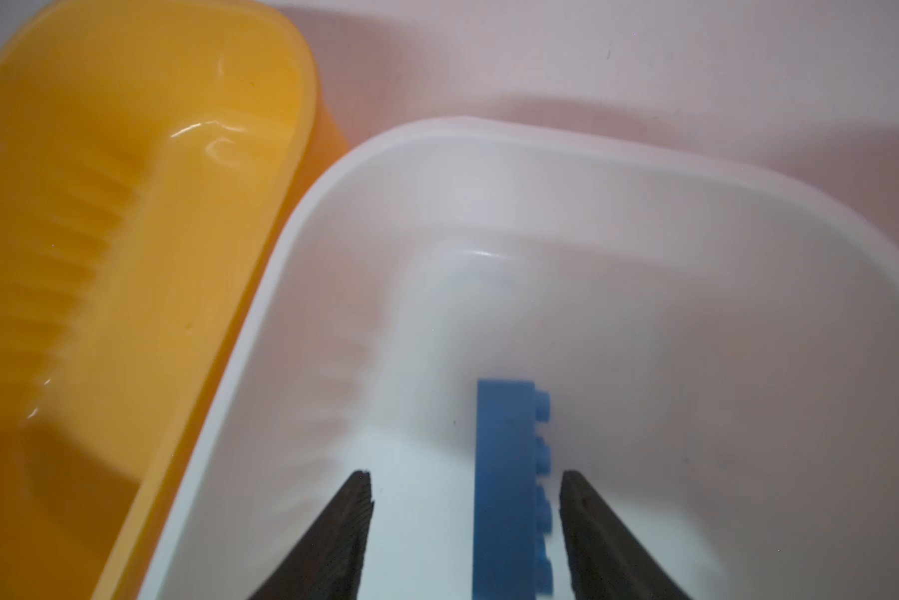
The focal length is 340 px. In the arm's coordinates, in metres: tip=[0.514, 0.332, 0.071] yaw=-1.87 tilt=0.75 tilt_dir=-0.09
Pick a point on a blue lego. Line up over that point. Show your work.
Blue lego: at (506, 494)
Where the gripper would land: (467, 475)
Gap right in the image: about 0.012 m
Gap up in the image: about -0.005 m
Image right, in the arm's axes = (cos(yaw), sin(yaw)) = (cos(-1.87), sin(-1.87)) = (-0.295, -0.956)
Image up, in the arm's axes = (-sin(yaw), cos(yaw)) = (0.956, -0.295)
Move = gap right * image right + gap up * image up = 0.012 * (-0.295, -0.956) + (-0.005) * (0.956, -0.295) = (-0.008, -0.010) m
Target = tip + move = (0.514, 0.332) + (-0.008, -0.010) = (0.506, 0.322) m
Length of the move = sqrt((-0.008)^2 + (-0.010)^2) = 0.013 m
Lined up to begin with (within 0.02 m)? 0.013 < 0.02, so yes
